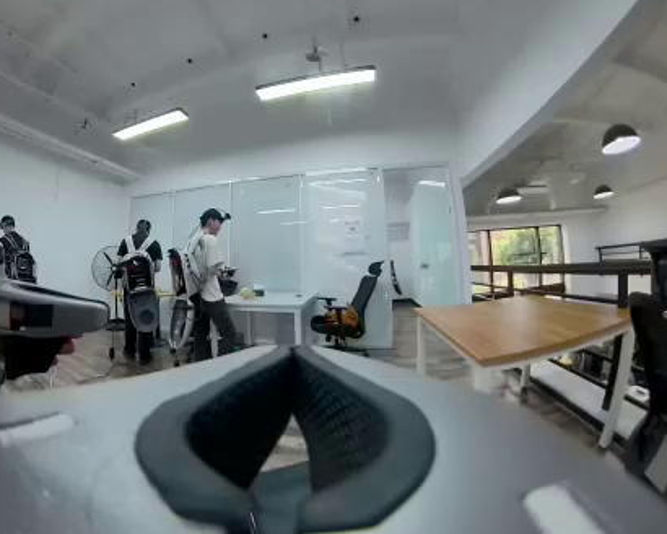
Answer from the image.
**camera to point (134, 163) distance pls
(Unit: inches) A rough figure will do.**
140 inches

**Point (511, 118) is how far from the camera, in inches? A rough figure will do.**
71 inches

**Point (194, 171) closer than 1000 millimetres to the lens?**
no

